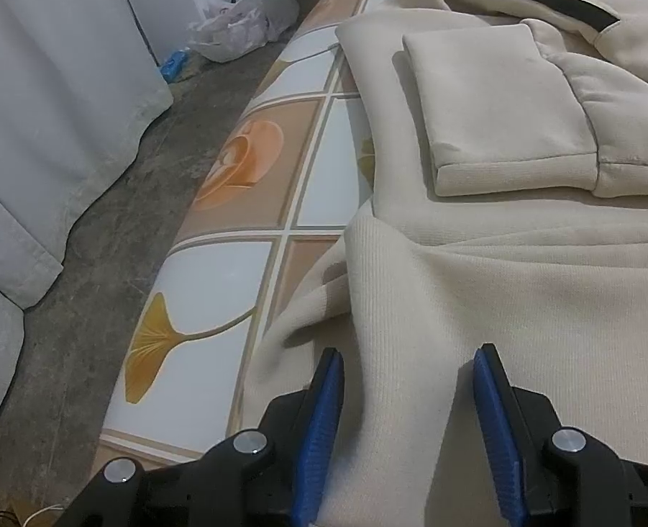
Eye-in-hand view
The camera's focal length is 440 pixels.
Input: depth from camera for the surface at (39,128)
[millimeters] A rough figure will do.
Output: About 944 mm.
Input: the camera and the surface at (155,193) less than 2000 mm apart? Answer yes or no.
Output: yes
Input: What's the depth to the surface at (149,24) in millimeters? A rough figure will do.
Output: 1489 mm.
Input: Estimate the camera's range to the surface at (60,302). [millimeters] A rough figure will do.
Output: Around 982 mm.
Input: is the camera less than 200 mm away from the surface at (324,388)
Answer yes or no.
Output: yes
